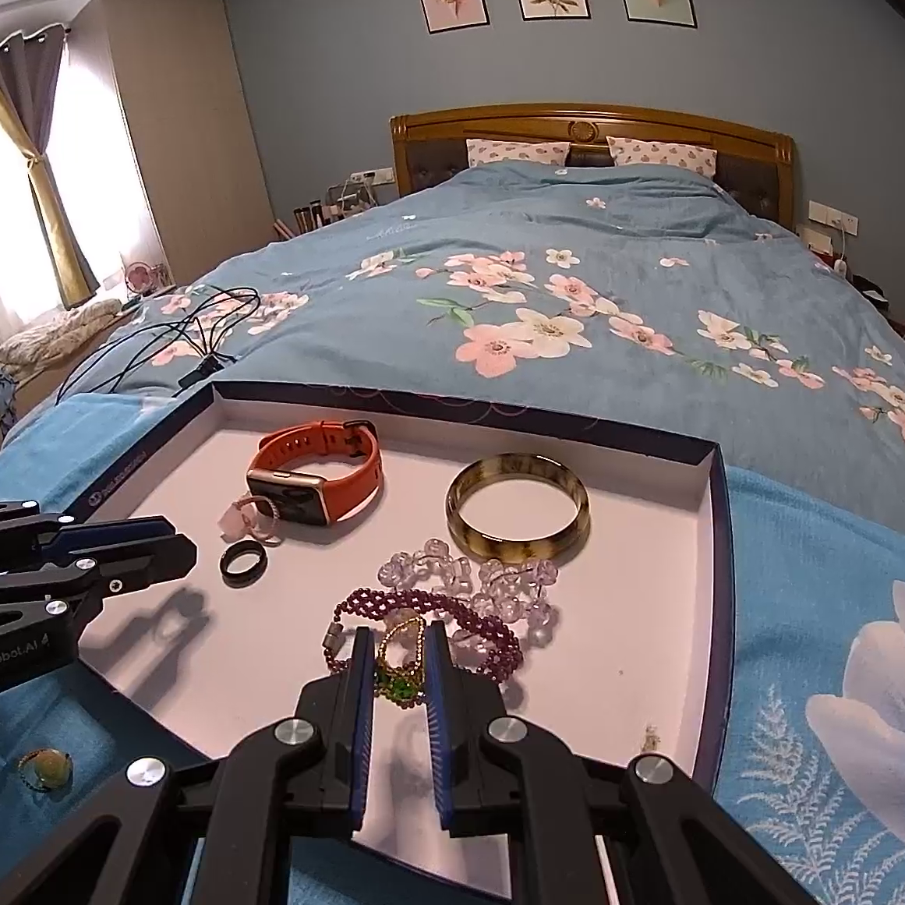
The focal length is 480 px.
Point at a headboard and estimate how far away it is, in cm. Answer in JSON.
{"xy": [429, 143], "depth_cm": 168.3}
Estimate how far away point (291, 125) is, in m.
1.934
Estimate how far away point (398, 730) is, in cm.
14.5
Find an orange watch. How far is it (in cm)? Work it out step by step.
Pixel: (308, 499)
Endpoints: (247, 473), (381, 473)
Size in pixels = 381 - 247 = 134 px
Actual size: about 6.3 cm
Distance = focal length * actual size / size in pixels = 480 * 6.3 / 134 = 22.6 cm
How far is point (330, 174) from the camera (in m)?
2.089
